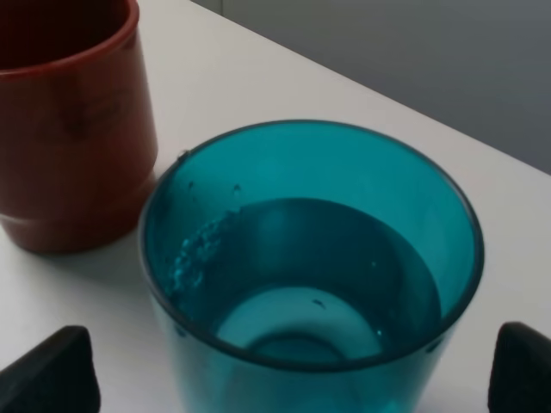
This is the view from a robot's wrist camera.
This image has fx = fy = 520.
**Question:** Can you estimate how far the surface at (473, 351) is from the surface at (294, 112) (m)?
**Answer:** ~0.165 m

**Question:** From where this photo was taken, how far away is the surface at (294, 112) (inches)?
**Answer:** ~12.1 in

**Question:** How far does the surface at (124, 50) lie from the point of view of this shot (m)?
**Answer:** ~0.187 m

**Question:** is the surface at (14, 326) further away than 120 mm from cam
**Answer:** Yes

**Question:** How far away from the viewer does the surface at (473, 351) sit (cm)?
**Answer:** ~20.7 cm

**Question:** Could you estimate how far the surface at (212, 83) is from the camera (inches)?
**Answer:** ~12.8 in

